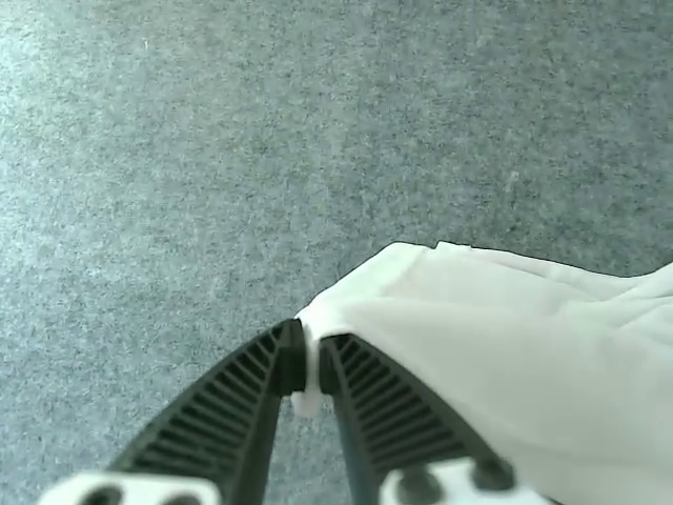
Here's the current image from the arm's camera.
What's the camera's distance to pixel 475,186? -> Maybe 31.4 centimeters.
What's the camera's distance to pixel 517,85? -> Maybe 33.6 centimeters.
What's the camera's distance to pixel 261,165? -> Maybe 33.1 centimeters.
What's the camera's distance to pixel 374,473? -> Maybe 8.1 centimeters.
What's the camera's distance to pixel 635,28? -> Maybe 34.4 centimeters.
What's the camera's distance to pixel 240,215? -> Maybe 32.0 centimeters.
